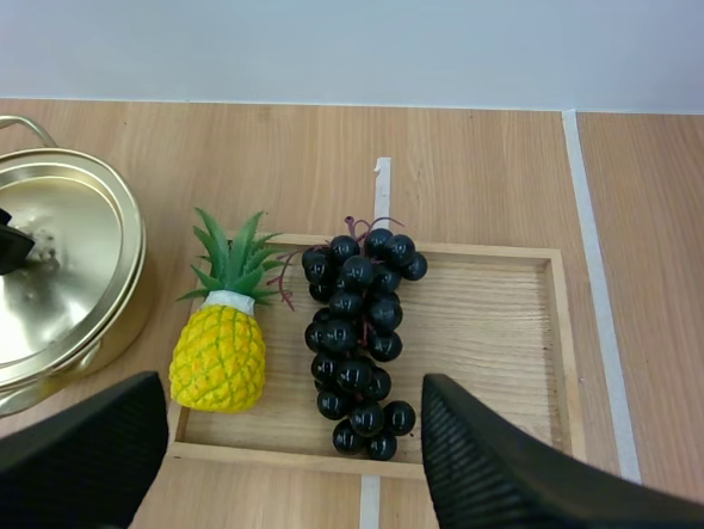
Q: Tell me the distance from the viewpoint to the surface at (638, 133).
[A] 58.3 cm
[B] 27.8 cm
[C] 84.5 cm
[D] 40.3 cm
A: D
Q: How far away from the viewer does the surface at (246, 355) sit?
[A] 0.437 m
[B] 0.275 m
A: B
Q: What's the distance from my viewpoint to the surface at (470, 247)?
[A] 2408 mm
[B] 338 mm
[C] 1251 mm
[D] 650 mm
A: B
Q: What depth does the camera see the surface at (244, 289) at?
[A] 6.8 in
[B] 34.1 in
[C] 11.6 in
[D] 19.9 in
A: C
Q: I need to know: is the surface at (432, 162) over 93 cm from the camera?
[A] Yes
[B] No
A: B
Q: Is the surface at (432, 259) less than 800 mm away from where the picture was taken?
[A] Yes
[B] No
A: A
